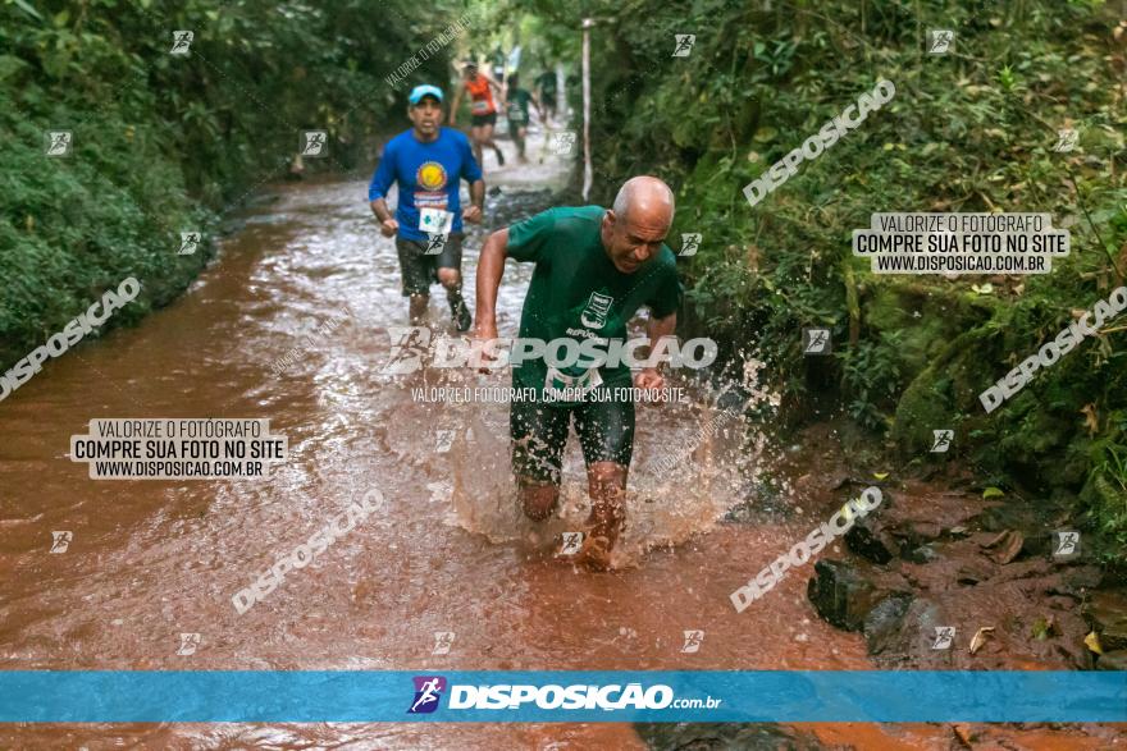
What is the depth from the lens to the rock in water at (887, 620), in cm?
435.2
